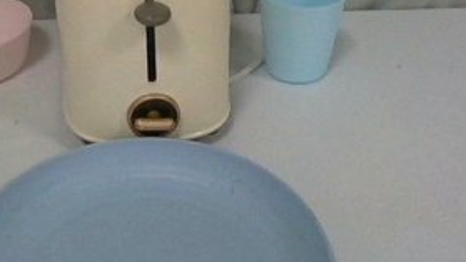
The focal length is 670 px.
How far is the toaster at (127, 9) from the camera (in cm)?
48.8
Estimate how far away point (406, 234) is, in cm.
44.3
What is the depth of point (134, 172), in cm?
48.3
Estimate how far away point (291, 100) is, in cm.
58.4
